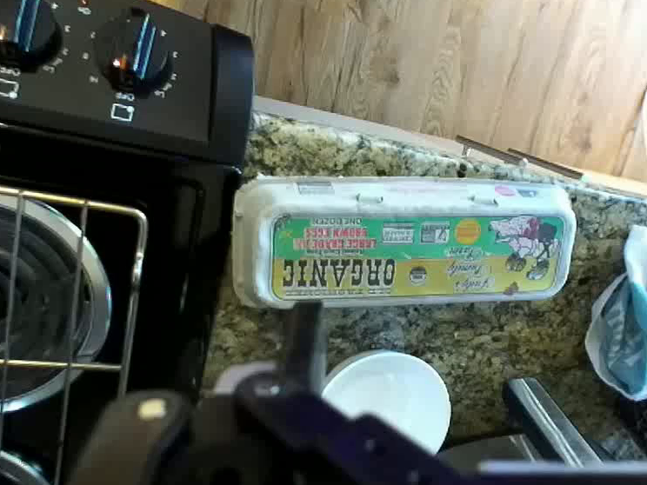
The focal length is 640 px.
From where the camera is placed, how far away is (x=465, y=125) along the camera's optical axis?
147.0 cm

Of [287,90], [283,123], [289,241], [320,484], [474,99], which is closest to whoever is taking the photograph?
[320,484]

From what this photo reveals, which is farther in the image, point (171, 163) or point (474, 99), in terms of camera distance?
point (474, 99)

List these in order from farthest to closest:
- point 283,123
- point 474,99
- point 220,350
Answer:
point 474,99 → point 220,350 → point 283,123

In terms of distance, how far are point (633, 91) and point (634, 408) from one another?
3.650ft

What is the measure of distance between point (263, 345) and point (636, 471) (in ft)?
1.624

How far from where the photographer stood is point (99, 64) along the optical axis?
47.6 centimetres

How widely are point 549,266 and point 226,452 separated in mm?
479

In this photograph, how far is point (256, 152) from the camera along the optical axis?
526 millimetres

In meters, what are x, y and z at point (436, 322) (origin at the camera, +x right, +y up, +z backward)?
(0.110, -0.078, -0.611)

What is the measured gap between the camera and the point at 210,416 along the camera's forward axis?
0.115 m

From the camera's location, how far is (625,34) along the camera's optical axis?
4.870 ft

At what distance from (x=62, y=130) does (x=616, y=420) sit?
0.633m

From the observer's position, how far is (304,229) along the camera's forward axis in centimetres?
48.5

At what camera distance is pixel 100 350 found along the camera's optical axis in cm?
52.9

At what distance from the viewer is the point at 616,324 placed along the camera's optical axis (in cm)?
62.3

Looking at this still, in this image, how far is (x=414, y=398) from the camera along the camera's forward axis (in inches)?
22.20

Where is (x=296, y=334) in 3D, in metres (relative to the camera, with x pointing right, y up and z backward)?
(-0.006, -0.020, -0.138)

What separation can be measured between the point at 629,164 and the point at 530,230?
4.076ft

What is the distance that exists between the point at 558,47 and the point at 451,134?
0.324 metres

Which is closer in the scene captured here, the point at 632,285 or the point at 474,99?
the point at 632,285

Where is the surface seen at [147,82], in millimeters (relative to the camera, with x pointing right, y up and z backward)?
(-127, 117, -480)

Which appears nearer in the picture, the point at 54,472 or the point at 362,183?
the point at 362,183
